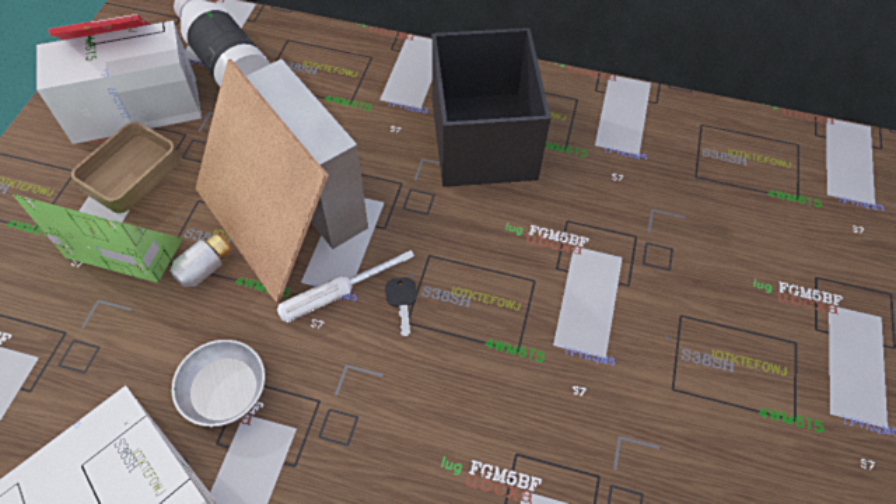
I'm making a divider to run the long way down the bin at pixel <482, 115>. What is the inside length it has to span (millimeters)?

94

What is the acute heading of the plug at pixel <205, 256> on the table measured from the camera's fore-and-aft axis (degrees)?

40

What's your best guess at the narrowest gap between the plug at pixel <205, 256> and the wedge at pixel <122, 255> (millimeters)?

12

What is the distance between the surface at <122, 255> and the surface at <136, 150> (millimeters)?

131

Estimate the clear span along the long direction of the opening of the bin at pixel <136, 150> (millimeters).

68

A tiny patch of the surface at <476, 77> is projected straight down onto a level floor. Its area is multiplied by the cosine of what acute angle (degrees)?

90

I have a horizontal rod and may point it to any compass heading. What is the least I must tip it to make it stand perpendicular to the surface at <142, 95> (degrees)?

0

